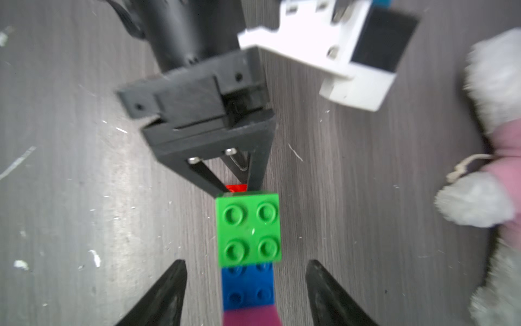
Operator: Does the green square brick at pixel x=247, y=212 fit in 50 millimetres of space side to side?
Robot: Yes
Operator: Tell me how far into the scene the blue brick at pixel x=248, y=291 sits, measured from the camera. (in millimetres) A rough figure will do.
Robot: 102
